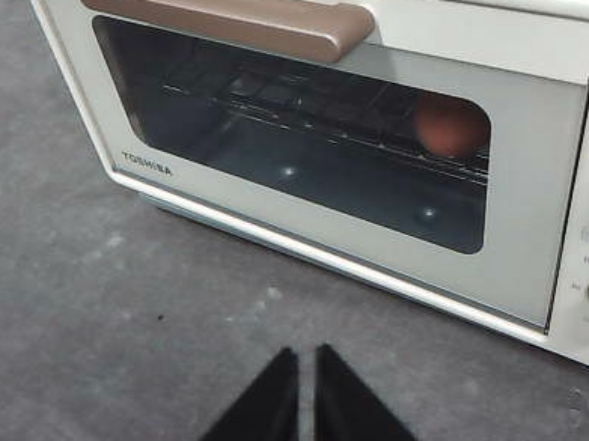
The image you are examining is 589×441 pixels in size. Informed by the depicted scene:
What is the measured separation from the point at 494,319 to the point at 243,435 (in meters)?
0.267

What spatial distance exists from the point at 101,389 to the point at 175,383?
4.1cm

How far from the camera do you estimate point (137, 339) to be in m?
0.396

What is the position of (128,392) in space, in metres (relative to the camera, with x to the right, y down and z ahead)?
(-0.089, 0.093, 0.370)

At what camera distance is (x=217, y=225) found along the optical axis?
432 mm

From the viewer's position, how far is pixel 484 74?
0.800 feet

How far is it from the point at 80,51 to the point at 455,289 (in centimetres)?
24.3

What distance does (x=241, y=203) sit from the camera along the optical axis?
1.296ft

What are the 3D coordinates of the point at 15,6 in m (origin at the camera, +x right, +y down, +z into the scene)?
(-0.309, -0.238, 0.755)

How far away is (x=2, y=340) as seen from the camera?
409mm

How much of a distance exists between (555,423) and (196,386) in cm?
18.2

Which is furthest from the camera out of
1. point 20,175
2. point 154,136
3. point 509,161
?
point 20,175

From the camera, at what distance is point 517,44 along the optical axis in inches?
8.97

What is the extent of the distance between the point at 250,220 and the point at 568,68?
0.726 ft

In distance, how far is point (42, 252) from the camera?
18.13 inches

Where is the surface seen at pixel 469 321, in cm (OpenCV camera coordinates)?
(8.9, 5.1, 34.5)

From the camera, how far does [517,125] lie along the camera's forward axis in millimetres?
252

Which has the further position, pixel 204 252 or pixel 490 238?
pixel 204 252

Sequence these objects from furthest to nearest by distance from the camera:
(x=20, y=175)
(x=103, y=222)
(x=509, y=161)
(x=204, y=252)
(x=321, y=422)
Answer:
1. (x=20, y=175)
2. (x=103, y=222)
3. (x=204, y=252)
4. (x=509, y=161)
5. (x=321, y=422)

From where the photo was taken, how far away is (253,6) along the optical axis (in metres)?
0.262

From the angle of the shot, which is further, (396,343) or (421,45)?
(396,343)

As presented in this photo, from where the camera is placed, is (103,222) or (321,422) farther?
(103,222)

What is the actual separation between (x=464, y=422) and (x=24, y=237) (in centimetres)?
31.7
